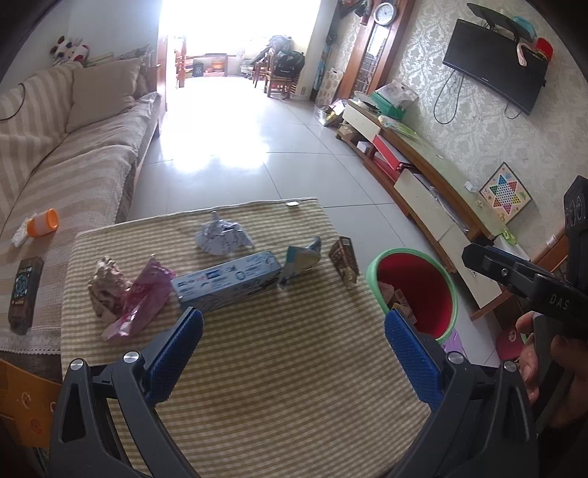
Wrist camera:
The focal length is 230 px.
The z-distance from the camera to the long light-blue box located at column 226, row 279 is 28.0 cm.
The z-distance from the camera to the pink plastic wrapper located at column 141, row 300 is 25.6 cm.
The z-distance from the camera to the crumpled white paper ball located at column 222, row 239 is 32.5 cm.
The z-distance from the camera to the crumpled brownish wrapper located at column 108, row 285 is 22.3 cm.
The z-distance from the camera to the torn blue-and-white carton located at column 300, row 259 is 33.0 cm.
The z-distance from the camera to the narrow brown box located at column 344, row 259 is 34.5 cm.
